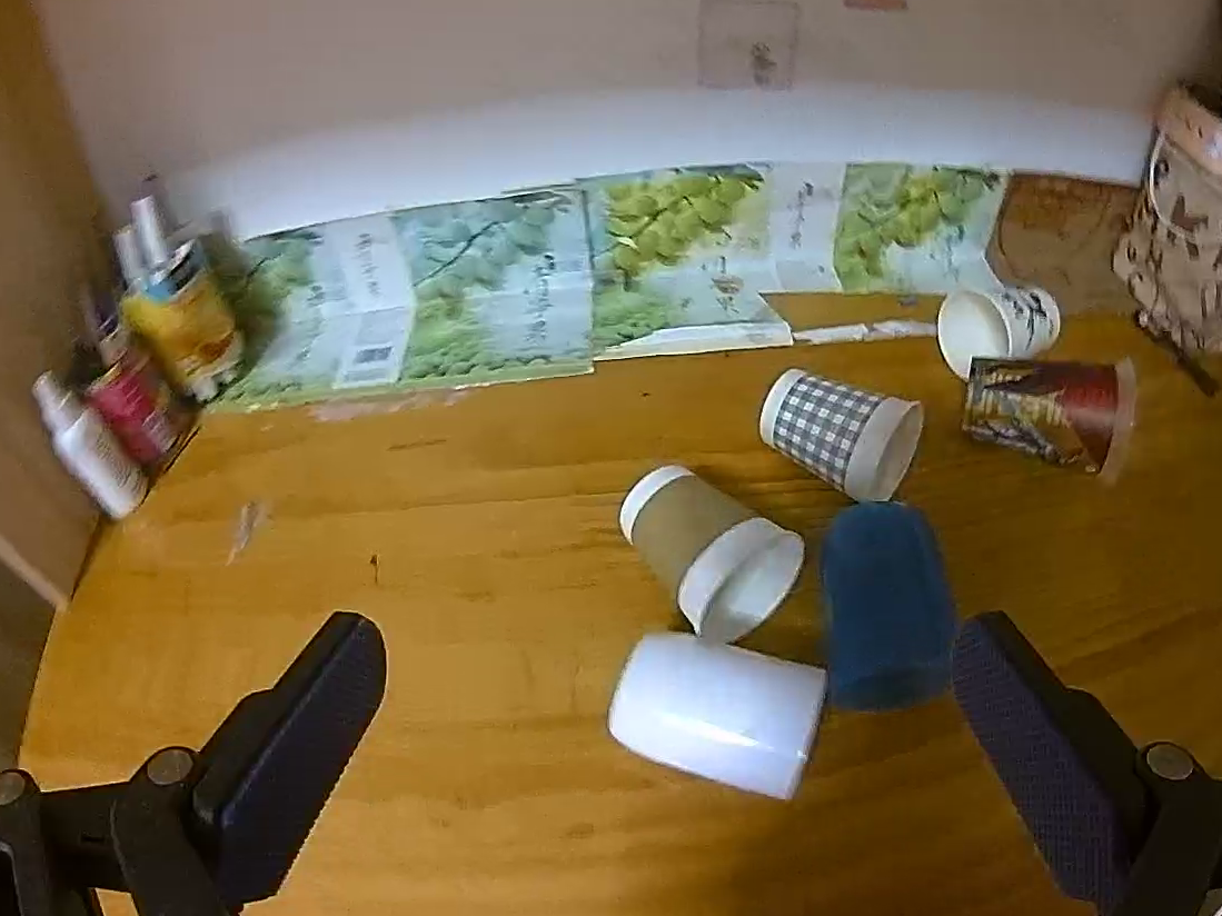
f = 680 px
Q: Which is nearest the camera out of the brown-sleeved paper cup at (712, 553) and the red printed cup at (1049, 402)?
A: The brown-sleeved paper cup
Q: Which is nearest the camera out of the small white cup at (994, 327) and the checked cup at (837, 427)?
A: The checked cup
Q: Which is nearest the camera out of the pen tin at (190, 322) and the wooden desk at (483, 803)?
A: The wooden desk
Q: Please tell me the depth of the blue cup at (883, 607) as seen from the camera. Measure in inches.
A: 11.9 inches
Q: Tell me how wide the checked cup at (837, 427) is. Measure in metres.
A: 0.058 metres
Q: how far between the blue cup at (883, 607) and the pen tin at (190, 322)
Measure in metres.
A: 0.522 metres
